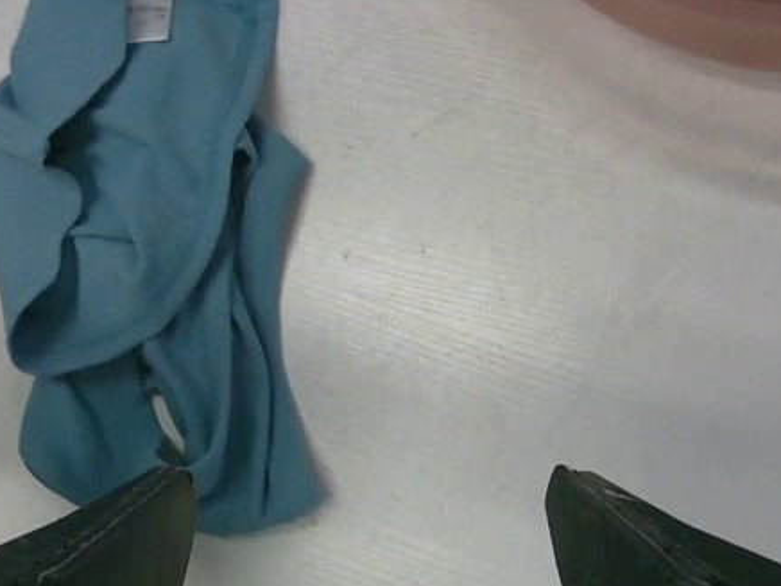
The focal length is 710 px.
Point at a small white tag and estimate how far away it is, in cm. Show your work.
Pixel: (149, 17)
Opposite edges: (128, 11), (172, 11)
Size in the image = 172 - 128 = 44 px
Real size: about 2.3 cm
Distance from the camera = focal length * real size / size in the image = 710 * 2.3 / 44 = 37.1 cm
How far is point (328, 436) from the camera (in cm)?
34.6
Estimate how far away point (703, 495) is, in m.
0.299
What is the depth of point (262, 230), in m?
0.343
